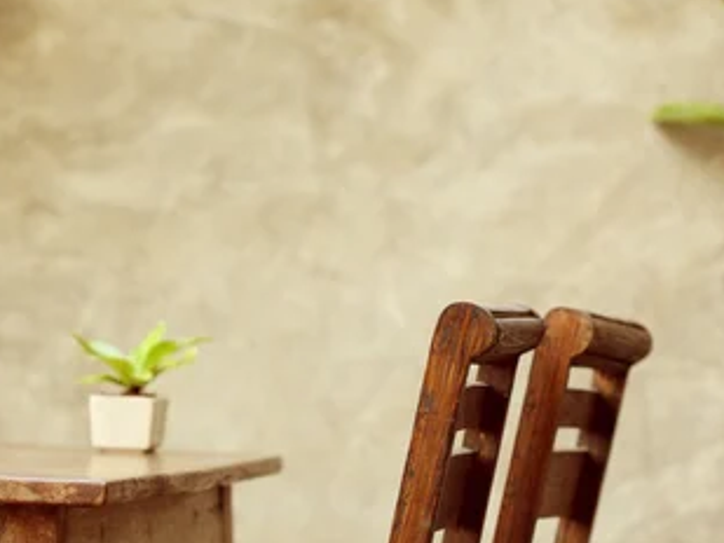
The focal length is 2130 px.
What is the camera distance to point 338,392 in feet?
14.2

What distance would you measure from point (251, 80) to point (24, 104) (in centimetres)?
48

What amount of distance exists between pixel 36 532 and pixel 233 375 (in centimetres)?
199

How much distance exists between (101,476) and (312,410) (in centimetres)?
191

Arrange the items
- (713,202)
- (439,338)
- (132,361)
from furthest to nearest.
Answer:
(713,202), (132,361), (439,338)

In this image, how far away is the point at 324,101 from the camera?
435cm

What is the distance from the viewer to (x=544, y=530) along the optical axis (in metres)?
4.24

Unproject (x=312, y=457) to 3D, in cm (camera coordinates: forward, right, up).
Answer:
(433, -10, -38)

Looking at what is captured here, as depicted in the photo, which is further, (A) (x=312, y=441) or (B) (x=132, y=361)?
(A) (x=312, y=441)

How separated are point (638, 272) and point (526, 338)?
1650 millimetres

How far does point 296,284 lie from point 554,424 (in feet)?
5.25

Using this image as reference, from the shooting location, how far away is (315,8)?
4368 millimetres

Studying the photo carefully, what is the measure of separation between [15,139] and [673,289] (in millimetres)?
1393

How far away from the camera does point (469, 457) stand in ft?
8.69

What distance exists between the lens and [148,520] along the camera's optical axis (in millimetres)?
2776

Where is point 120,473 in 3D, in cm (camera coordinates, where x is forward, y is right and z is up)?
(255, -29, -24)

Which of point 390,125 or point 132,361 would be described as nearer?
point 132,361

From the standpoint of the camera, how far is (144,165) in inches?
174

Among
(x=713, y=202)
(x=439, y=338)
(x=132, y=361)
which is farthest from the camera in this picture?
(x=713, y=202)

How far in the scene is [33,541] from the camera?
7.81 ft

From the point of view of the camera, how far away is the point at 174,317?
439 centimetres

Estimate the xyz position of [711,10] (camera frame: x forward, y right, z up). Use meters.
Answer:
(4.22, 0.69, 0.51)
